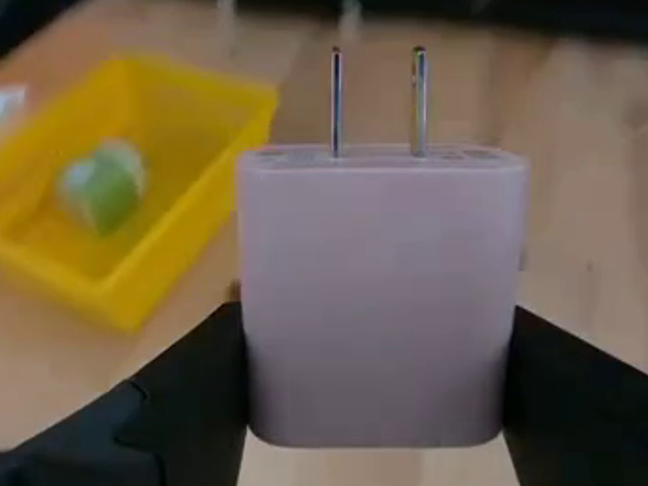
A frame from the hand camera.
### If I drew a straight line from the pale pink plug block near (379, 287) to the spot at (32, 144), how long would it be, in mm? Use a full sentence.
Taking depth into account, the pale pink plug block near (379, 287) and the spot at (32, 144) are 287mm apart.

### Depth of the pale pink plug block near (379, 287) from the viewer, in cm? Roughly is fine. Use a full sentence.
The camera sees the pale pink plug block near (379, 287) at a depth of 8cm.

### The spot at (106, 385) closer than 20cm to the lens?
No

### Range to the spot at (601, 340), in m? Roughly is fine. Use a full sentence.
In camera coordinates, the spot at (601, 340) has a depth of 0.29m.

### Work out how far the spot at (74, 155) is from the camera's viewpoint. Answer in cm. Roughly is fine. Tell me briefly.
The spot at (74, 155) sits 34cm from the camera.

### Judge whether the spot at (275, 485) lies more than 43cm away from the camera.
No

